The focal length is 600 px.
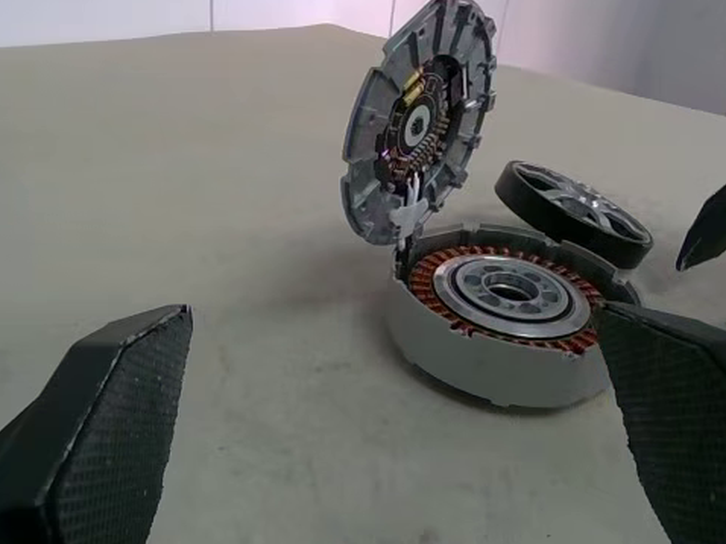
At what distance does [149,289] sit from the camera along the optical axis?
25.0 cm

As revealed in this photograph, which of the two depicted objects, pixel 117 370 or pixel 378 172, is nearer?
pixel 117 370

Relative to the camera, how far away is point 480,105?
0.783 ft

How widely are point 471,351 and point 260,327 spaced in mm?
84

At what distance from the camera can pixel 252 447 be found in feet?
0.604

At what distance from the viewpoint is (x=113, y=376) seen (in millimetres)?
69

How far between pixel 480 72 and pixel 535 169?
4.03 inches

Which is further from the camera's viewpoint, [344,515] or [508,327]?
[508,327]

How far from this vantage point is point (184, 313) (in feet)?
0.318

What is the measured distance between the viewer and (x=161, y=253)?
0.276m

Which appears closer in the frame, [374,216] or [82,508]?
[82,508]

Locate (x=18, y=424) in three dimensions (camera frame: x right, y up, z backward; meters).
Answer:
(-0.039, -0.017, -0.064)

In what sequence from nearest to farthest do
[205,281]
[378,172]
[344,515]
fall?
[344,515], [378,172], [205,281]

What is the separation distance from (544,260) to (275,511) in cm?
16.3

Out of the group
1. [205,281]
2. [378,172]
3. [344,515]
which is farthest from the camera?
[205,281]

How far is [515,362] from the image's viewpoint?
204mm

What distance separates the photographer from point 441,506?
17.3 centimetres

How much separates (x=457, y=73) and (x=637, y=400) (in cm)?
15.5

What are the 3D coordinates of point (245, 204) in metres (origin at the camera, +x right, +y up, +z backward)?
(-0.065, 0.037, -0.329)

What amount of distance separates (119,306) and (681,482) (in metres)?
0.213

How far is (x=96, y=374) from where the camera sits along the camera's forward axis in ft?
0.225

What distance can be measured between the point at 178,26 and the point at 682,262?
706 millimetres

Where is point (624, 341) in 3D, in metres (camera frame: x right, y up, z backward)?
(0.041, -0.011, -0.094)
